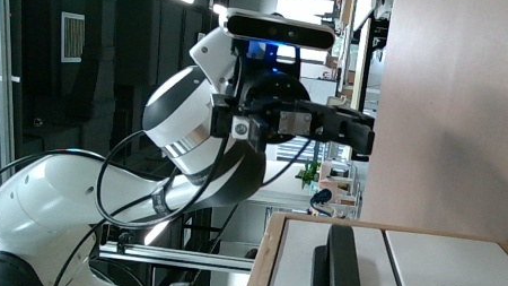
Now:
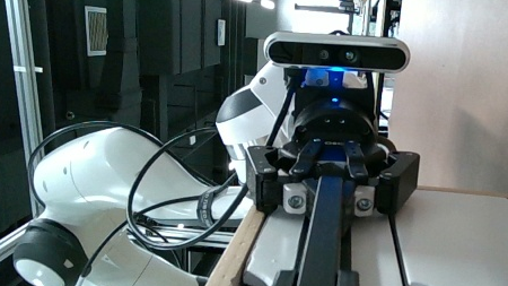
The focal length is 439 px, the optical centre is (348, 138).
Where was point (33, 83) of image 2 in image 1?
[8, 93]
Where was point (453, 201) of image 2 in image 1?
[449, 246]
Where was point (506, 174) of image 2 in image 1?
[495, 218]
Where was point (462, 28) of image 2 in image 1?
[452, 71]
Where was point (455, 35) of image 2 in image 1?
[445, 76]
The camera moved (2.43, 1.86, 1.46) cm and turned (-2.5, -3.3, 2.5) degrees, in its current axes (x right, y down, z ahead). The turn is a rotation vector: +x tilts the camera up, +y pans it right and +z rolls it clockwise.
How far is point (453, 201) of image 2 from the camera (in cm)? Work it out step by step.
Same point in image 1: (449, 246)
Lens distortion: small
Corrected for the turn = (449, 246) rotated by (2.5, 3.3, -2.5) degrees = (479, 222)
Disparity in x = 479 − 453 = 26 px
Pixels from centre = 479 − 348 = 131 px
Depth = (focal length × move right − pixels from centre × move ahead) ÷ disparity = (439 × 2.43 − 131 × 1.46) ÷ 26 = (1066.77 − 191.26) ÷ 26 = 875.51 ÷ 26 = 33.7 cm
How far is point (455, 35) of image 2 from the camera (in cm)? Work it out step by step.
Same point in image 1: (445, 76)
Lens distortion: small
Corrected for the turn = (445, 76) rotated by (2.5, 3.3, -2.5) degrees = (469, 50)
Disparity in y = 50 − 35 = 15 px
Pixels from centre = 50 − 138 = -88 px
Depth = (focal length × move down − pixels from centre × move ahead) ÷ disparity = (439 × 1.86 − (-88) × 1.46) ÷ 15 = (816.54 − (-128.48)) ÷ 15 = 945.02 ÷ 15 = 63.0 cm
